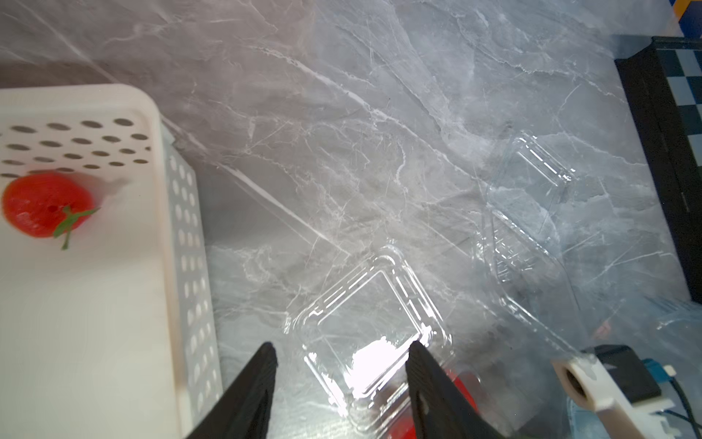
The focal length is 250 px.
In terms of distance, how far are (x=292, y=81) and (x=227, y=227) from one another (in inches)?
5.58

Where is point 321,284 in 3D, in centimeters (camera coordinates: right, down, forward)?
(-2.0, 5.5, 21.1)

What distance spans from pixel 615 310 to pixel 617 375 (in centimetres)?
13.7

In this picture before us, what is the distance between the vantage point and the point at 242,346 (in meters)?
0.191

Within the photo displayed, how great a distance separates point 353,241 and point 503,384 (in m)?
0.191

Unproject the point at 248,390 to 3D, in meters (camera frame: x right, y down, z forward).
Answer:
(-0.027, 0.046, 0.070)

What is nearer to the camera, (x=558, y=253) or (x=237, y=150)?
(x=237, y=150)

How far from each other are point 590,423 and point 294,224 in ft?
1.133

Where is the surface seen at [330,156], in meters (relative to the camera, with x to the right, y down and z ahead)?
(-0.014, -0.052, 0.231)

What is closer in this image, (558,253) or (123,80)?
(123,80)

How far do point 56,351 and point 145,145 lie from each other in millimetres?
145

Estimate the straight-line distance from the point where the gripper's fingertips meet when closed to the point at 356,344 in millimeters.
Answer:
125

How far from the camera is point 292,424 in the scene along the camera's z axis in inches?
7.46

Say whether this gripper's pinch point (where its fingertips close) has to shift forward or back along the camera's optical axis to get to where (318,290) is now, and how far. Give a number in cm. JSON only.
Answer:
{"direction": "forward", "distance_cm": 11.4}

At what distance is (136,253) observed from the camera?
186mm

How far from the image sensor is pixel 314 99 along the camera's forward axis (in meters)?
0.237

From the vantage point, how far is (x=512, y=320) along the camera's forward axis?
24.4 cm

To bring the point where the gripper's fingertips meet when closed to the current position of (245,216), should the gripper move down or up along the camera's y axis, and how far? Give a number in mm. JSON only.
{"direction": "up", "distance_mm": 50}

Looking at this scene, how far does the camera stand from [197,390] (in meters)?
0.129

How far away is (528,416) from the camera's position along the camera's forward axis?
0.231 metres

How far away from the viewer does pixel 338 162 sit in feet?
0.760

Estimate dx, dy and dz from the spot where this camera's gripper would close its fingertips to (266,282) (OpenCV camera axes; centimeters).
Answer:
(-6.5, 0.1, 10.7)

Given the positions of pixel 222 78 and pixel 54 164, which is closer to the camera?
pixel 54 164

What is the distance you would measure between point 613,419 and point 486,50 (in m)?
0.346

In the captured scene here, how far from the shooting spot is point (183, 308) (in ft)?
0.419

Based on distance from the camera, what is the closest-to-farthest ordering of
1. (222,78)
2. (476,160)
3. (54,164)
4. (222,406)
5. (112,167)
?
(222,406), (54,164), (112,167), (222,78), (476,160)

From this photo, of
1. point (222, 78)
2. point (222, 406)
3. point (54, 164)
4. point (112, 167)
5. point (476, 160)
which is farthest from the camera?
point (476, 160)
